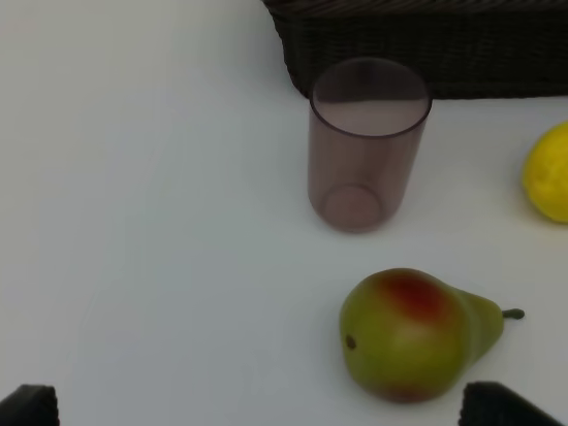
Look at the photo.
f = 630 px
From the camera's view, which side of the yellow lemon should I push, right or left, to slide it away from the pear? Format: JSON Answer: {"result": "left"}
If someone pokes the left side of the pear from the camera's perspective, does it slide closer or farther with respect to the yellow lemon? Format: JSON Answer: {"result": "closer"}
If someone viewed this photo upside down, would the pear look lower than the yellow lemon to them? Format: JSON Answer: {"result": "no"}
